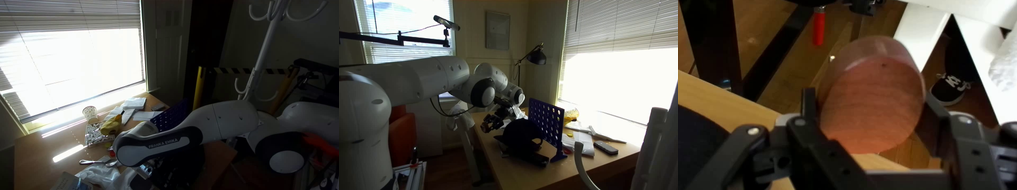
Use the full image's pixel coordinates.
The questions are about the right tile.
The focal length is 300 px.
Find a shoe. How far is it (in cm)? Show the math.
Location: (950, 88)
Opposite edges: (939, 79), (961, 98)
Apparent size = sqrt((961 - 939)^2 + (98 - 79)^2) = 29 px
Real size ≈ 12.6 cm
Distance = focal length * real size / apparent size = 300 * 12.6 / 29 = 130.3 cm
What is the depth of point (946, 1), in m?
0.210
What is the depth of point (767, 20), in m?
1.522
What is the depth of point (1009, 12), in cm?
20.5
